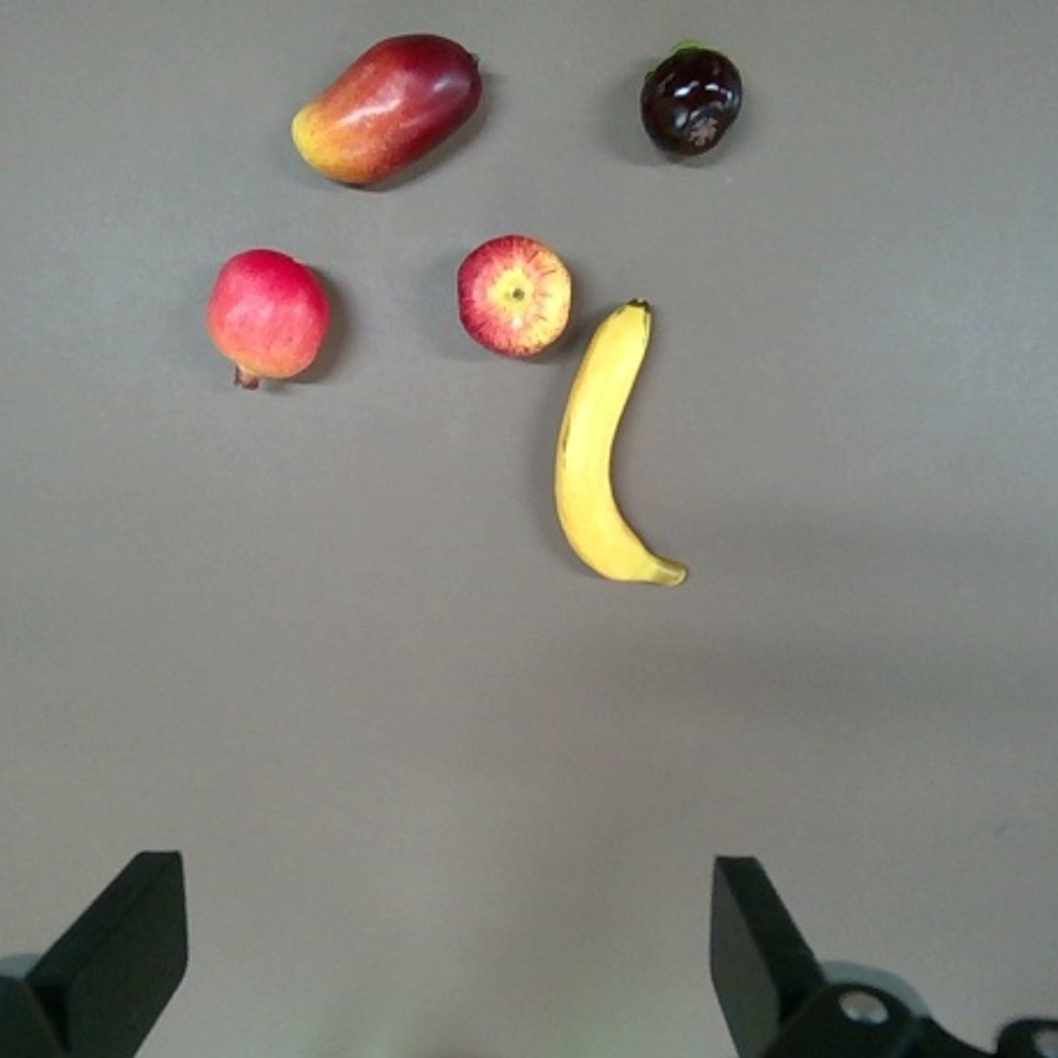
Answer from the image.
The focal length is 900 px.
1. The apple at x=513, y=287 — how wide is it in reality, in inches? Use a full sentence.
A grasp on the apple at x=513, y=287 requires a jaw opening of about 2.7 in.
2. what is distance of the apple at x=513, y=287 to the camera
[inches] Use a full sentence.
The distance from the camera to the apple at x=513, y=287 is 21.3 in.
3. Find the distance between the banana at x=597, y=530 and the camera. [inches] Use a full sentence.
Relative to the camera, the banana at x=597, y=530 sits at a depth of 23.5 in.
